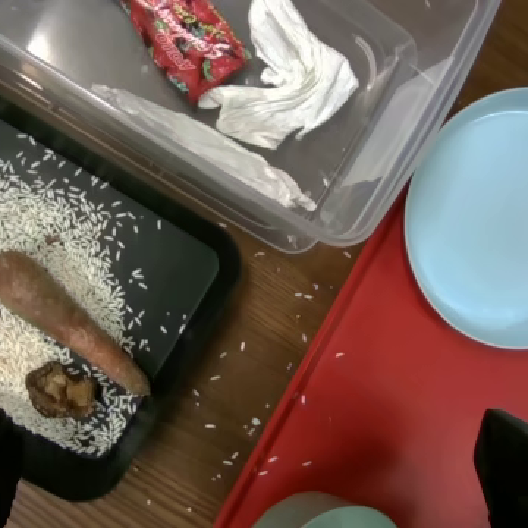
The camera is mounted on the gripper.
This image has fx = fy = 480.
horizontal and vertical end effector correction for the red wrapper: left 3.4 cm; up 6.2 cm
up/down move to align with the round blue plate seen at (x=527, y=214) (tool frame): down 5.1 cm
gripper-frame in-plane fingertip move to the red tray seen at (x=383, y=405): right 9.8 cm; down 17.2 cm
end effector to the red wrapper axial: 27.0 cm
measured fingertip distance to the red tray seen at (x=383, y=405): 27.9 cm
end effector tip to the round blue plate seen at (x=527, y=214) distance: 34.6 cm
